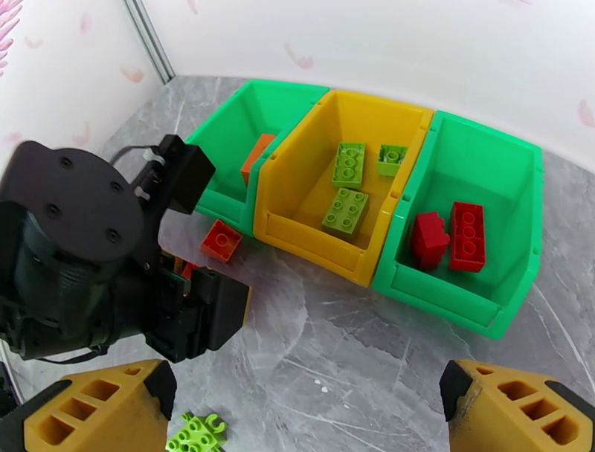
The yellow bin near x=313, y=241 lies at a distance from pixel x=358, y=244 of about 55 mm.
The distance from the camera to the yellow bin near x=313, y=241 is 265 mm.
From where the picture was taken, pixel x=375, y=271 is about 241 mm away.
